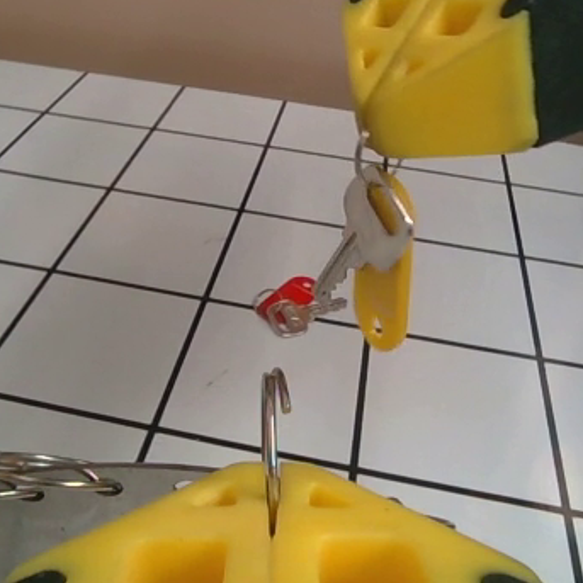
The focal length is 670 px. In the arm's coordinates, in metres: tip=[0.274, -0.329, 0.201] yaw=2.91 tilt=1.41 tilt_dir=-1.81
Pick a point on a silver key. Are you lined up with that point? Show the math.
Silver key: pixel (366, 240)
Where the gripper would land, going straight down: below the picture
Error right in the picture ≈ 0.023 m
Error up in the picture ≈ 0.080 m
Picture right, in the arm's axes = (cos(yaw), sin(yaw)) = (cos(2.91), sin(2.91)) = (-0.973, 0.230)
Picture up, in the arm's axes = (-sin(yaw), cos(yaw)) = (-0.230, -0.973)
Move = error right × picture right + error up × picture up = 0.023 × (-0.973, 0.230) + 0.080 × (-0.230, -0.973) = (-0.041, -0.073) m
Goal = tip + move = (0.274, -0.329) + (-0.041, -0.073) = (0.233, -0.402) m
Distance to move = √((-0.041)² + (-0.073)²) = 0.084 m
Lined up (within 0.02 m)? 0.084 ≥ 0.02, so no
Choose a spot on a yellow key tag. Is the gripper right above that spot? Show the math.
Yellow key tag: pixel (381, 293)
Where the gripper would land, going straight down: below the picture
Error right in the picture ≈ 0.030 m
Error up in the picture ≈ 0.079 m
Picture right, in the arm's axes = (cos(yaw), sin(yaw)) = (cos(2.91), sin(2.91)) = (-0.973, 0.230)
Picture up, in the arm's axes = (-sin(yaw), cos(yaw)) = (-0.230, -0.973)
Move = error right × picture right + error up × picture up = 0.030 × (-0.973, 0.230) + 0.079 × (-0.230, -0.973) = (-0.047, -0.070) m
Goal = tip + move = (0.274, -0.329) + (-0.047, -0.070) = (0.227, -0.399) m
Distance to move = √((-0.047)² + (-0.070)²) = 0.084 m
Lined up (within 0.02 m)? 0.084 ≥ 0.02, so no
